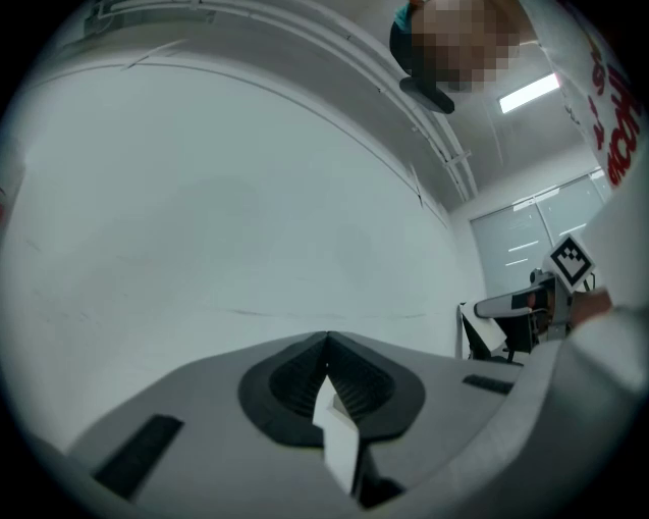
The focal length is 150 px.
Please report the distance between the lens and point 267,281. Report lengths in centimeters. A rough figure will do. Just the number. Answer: 32
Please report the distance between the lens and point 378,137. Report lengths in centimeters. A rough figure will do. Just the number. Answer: 112
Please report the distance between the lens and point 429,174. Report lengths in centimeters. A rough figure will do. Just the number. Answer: 185
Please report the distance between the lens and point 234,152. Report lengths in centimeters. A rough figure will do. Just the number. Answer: 34
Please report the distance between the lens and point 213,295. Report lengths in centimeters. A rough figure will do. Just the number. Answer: 25
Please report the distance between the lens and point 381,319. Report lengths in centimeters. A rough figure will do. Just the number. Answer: 49
